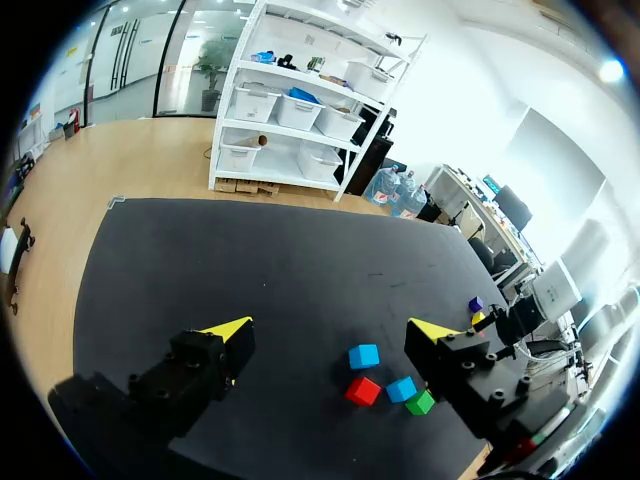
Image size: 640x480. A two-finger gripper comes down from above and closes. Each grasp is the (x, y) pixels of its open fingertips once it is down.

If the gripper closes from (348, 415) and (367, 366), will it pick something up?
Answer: No

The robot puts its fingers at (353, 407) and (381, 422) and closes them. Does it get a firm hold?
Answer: No

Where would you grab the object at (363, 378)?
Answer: [[337, 378], [378, 406]]

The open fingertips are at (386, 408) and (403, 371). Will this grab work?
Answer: Yes

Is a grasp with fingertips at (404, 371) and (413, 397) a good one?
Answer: No

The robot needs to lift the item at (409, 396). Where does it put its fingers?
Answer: [[393, 376], [402, 403]]

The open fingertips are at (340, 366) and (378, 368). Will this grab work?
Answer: Yes

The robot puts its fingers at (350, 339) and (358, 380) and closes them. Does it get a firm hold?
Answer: No

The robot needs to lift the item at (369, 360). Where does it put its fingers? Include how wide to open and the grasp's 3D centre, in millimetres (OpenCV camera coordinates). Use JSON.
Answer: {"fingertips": [[334, 361], [380, 348]], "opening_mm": 82, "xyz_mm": [43, 160, 271]}

